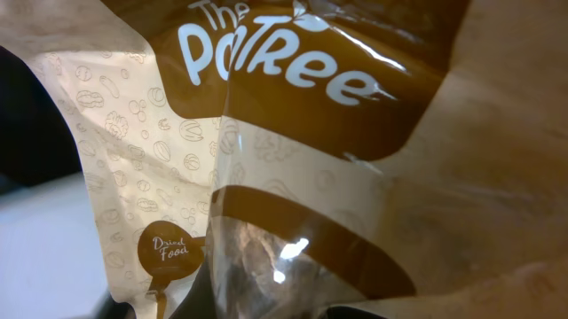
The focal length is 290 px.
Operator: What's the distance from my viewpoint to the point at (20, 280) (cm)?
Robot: 71.0
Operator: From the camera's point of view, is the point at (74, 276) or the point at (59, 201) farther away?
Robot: point at (74, 276)
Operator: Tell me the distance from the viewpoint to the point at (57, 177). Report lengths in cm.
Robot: 59.7
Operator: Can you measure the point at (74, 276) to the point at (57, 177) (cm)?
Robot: 26.5
